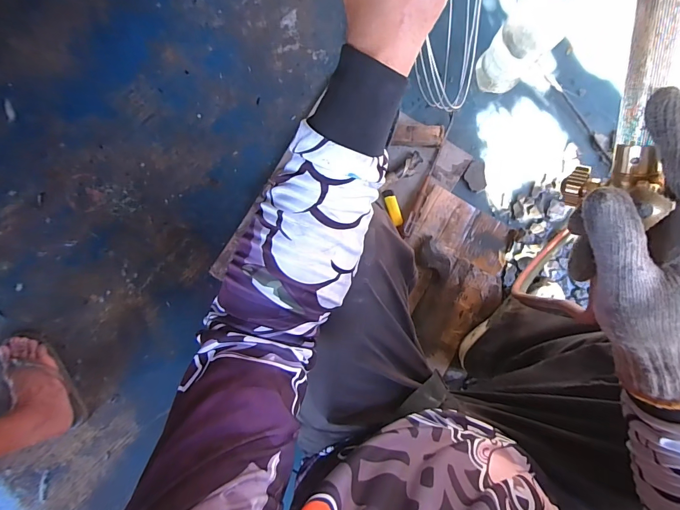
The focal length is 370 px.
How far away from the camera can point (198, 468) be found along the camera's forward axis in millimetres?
218

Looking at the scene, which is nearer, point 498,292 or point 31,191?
point 498,292

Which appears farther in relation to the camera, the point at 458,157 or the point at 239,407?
the point at 458,157

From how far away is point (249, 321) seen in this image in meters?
0.288

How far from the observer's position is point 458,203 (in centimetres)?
80.6

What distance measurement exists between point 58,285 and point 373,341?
2.721 feet

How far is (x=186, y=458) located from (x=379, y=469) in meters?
0.171

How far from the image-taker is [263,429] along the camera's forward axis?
246 mm

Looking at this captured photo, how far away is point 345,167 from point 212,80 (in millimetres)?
761

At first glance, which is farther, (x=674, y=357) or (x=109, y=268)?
(x=109, y=268)

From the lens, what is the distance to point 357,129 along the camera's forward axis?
240 millimetres

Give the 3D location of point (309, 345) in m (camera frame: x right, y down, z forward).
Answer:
(-0.026, 0.079, 0.322)

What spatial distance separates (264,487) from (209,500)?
0.035 m

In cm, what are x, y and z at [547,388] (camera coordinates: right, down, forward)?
(26.7, 17.2, 47.4)

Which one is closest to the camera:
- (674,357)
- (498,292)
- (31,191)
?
(674,357)

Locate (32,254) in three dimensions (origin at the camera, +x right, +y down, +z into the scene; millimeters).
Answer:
(-722, -2, 865)

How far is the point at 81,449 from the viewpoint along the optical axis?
0.872m

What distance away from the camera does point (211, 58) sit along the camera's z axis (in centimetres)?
86.6

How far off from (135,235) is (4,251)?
13.16 inches

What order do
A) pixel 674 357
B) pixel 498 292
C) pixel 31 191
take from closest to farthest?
1. pixel 674 357
2. pixel 498 292
3. pixel 31 191

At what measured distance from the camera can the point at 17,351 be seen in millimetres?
829

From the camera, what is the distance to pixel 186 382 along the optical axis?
281 millimetres

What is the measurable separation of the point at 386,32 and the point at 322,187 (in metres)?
0.102
